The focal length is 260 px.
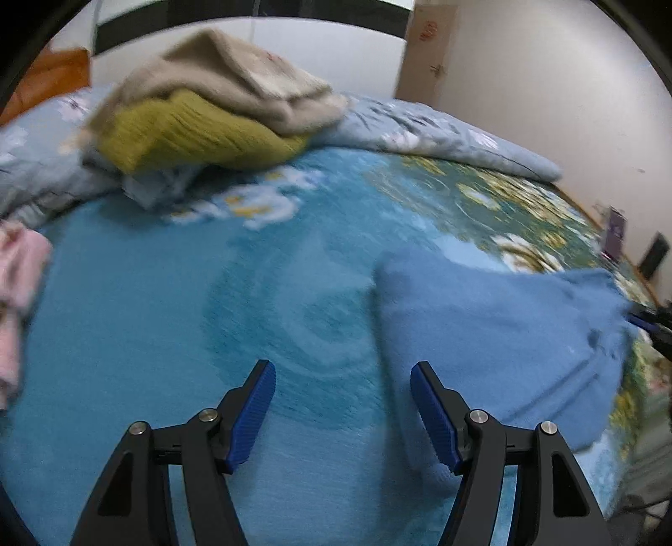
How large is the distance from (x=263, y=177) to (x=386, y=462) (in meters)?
0.356

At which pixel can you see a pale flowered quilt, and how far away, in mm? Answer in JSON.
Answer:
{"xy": [441, 130], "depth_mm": 508}

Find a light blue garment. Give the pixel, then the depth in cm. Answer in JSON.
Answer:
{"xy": [500, 336], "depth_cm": 14.7}

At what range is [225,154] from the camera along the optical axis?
25.7 cm

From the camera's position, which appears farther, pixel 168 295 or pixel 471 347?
pixel 168 295

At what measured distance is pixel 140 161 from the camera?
18.6 centimetres

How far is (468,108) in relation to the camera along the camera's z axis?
1.874m

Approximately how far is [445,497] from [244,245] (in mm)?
251

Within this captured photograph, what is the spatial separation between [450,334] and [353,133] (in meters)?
0.440

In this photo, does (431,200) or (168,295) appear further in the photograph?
(431,200)

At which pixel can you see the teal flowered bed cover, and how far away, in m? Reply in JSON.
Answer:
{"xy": [189, 303], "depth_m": 0.177}

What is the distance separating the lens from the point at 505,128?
1.609 metres

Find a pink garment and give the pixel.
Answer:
(17, 294)

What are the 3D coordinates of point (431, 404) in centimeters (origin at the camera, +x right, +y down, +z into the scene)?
(3.5, 4.2, 8.8)

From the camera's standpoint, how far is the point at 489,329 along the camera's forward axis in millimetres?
149

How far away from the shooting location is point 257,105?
11.30 inches

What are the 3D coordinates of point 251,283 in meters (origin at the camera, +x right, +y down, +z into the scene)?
(-0.070, -0.010, 0.198)

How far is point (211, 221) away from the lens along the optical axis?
251 mm

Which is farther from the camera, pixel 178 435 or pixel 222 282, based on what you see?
pixel 222 282

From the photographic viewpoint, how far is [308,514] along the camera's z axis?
0.097m

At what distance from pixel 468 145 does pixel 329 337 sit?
0.599 m
